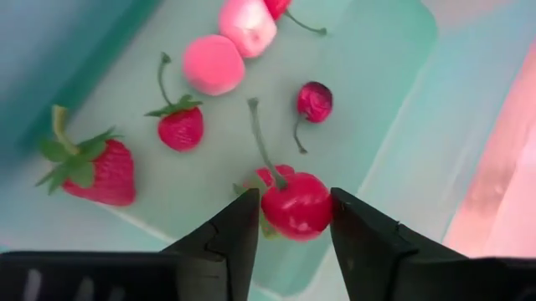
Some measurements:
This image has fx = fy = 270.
**If you read the image row by row starting at the top edge, which of the dark cherry at 314,101 or the red cherry at 297,203 comes up first? Answer in JSON.**
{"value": "the dark cherry"}

**If the image is read out row by row starting from the top, is the dark cherry at 314,101 reached before the red cherry at 297,203? Answer in JSON.**
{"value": "yes"}

